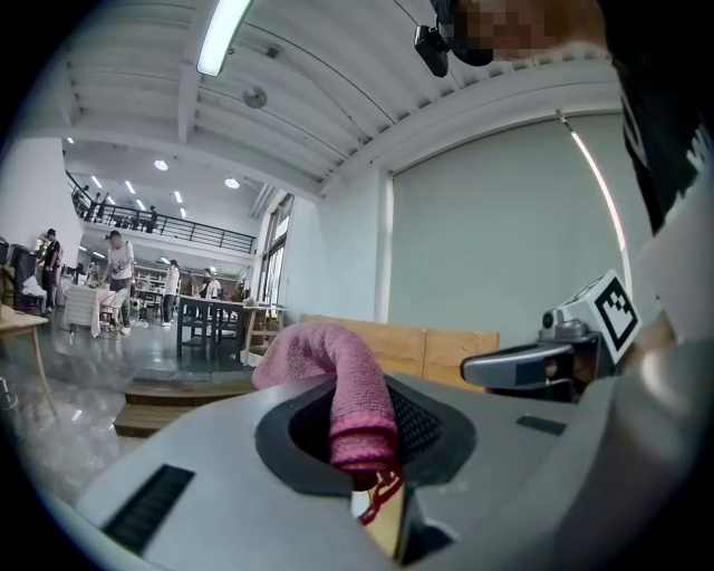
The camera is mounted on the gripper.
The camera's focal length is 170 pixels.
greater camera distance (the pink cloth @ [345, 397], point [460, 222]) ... point [460, 222]
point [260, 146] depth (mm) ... 1546
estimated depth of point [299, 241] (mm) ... 2674
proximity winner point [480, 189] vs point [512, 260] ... point [512, 260]
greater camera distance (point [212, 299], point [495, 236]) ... point [212, 299]
